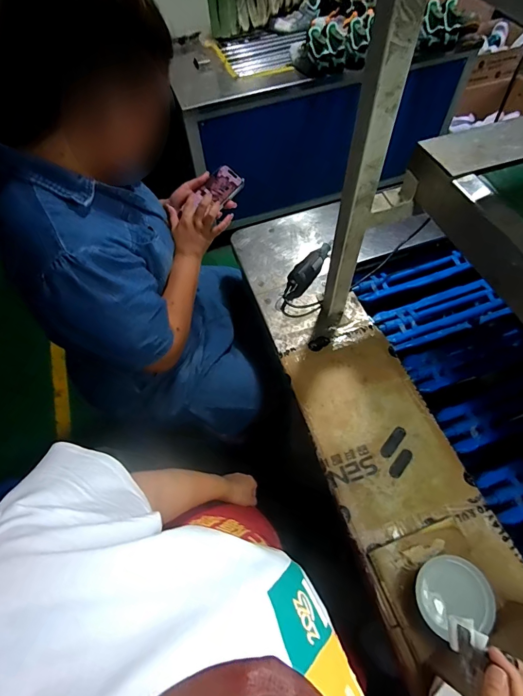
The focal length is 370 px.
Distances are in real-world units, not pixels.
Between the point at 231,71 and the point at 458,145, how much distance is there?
4.375 feet

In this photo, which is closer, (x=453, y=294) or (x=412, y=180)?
(x=412, y=180)

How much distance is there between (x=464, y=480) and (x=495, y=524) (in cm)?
8.1

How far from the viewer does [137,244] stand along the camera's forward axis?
0.61 m

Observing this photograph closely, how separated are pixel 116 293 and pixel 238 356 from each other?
48.5cm

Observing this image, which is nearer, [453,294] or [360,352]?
[360,352]

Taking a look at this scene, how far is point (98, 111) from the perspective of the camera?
541mm

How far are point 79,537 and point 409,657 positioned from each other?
0.61 m

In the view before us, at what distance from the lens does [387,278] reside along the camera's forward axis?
1.02 meters

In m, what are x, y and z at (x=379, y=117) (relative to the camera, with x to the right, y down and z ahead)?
(0.158, -0.309, 0.497)

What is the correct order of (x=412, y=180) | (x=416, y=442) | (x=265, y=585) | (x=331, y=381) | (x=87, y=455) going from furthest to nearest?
1. (x=331, y=381)
2. (x=416, y=442)
3. (x=412, y=180)
4. (x=87, y=455)
5. (x=265, y=585)

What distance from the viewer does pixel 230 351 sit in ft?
3.38

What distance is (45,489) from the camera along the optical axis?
0.23 metres

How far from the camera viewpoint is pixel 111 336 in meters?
0.63

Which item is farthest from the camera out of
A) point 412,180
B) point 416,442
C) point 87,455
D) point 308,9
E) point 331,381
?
point 308,9

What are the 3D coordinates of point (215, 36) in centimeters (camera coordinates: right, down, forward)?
(-20.7, -140.8, 167.8)

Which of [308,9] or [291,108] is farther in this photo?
[308,9]

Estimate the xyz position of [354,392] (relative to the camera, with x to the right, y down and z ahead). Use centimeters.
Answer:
(19.8, 9.6, 79.0)

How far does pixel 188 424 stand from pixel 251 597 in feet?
2.86

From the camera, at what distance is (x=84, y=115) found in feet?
1.76

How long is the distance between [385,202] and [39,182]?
0.55 meters

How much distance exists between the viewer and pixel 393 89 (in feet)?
1.54

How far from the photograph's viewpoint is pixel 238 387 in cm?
97.1
